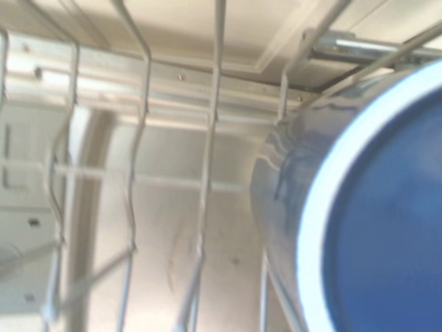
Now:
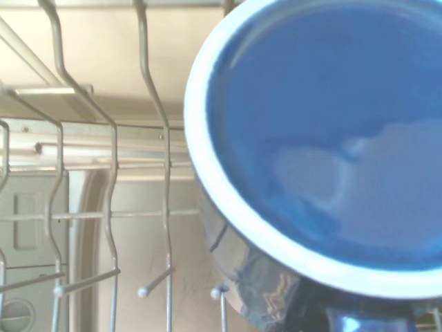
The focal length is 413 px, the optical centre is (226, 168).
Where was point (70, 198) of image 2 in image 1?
[70, 136]
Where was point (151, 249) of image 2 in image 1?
[157, 203]
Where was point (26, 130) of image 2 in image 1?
[27, 49]
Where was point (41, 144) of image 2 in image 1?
[41, 69]
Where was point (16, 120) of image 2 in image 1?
[18, 35]
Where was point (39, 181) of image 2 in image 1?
[37, 113]
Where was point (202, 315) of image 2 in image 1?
[204, 279]
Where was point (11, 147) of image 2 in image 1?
[8, 67]
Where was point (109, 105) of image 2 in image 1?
[127, 32]
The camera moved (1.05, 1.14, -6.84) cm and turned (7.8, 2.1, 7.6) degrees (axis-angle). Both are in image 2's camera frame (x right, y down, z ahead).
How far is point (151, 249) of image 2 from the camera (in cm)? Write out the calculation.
In image 1: (157, 203)
Lens distortion: small
Corrected for the turn = (157, 203) rotated by (-7.8, -2.1, -7.6) degrees = (149, 271)
Shift in y = 271 - 249 = 22 px
Pixels from centre = 271 - 168 = 103 px
Depth = (focal length * move down - pixels from centre * move ahead) / shift = (413 * 1.14 - 103 * (-6.84)) / 22 = (470.82 - (-704.52)) / 22 = 1175.34 / 22 = 53.4 cm
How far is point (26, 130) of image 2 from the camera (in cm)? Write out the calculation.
In image 1: (27, 49)
Lens distortion: small
Corrected for the turn = (27, 49) rotated by (-7.8, -2.1, -7.6) degrees = (3, 134)
Shift in x = 3 - 26 = -23 px
Pixels from centre = 3 - 226 = -223 px
Depth = (focal length * move right - pixels from centre * move ahead) / shift = (413 * 1.05 - (-223) * (-6.84)) / (-23) = (433.65 - 1525.32) / (-23) = -1091.67 / (-23) = 47.5 cm
